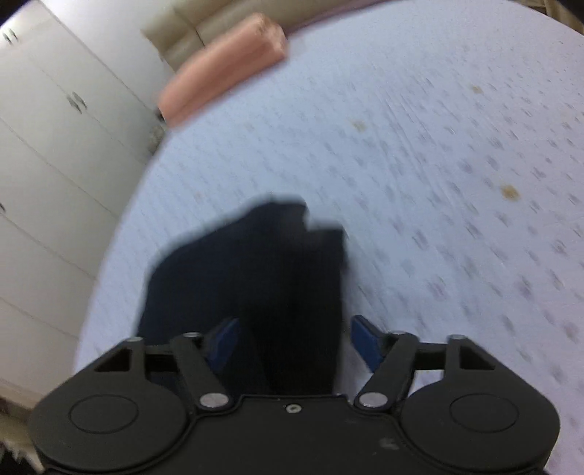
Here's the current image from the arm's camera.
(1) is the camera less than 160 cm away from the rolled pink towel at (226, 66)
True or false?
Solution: true
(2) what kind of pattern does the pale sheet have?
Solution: it has small, scattered greyish marks all over it.
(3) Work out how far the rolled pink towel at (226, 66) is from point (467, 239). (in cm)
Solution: Estimated: 104 cm.
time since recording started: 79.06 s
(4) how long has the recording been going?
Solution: it's been going for 79.06 s.
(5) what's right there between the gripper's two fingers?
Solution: a crumpled piece of dark cloth is between the fingers.
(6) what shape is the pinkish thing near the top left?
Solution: long with rounded edges
